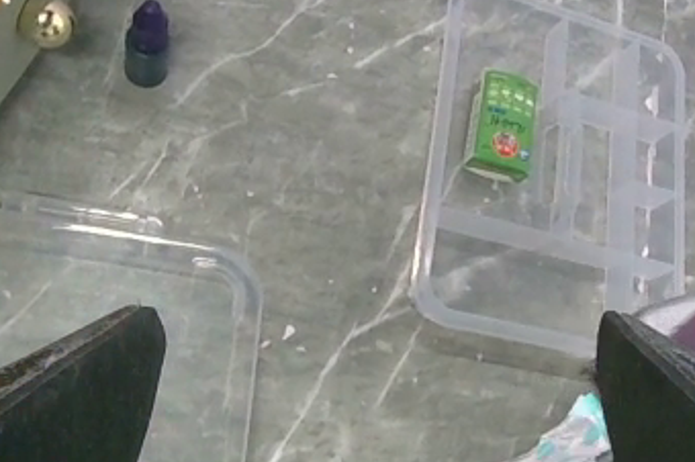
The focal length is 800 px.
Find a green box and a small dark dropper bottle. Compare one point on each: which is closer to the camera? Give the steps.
Green box: pixel (505, 121), depth ≈ 43.8 cm
Small dark dropper bottle: pixel (148, 43), depth ≈ 36.5 cm
Compare the depths: 36.5 < 43.8
Closer: small dark dropper bottle
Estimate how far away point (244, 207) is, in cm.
39.8
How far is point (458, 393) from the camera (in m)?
0.407
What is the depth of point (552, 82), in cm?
48.7
